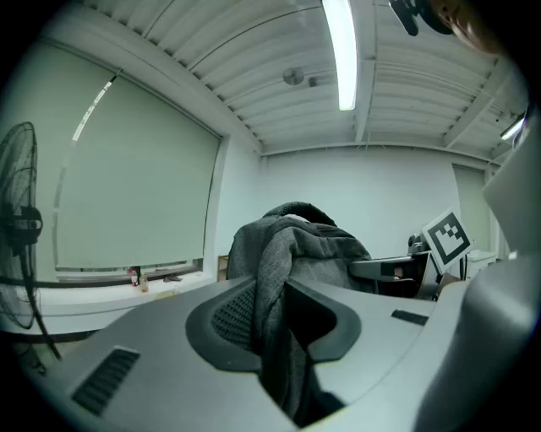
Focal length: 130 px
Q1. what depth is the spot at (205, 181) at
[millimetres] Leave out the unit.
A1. 1953

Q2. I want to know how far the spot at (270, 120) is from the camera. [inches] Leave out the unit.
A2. 86.3

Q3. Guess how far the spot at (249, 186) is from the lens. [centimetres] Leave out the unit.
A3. 276.6

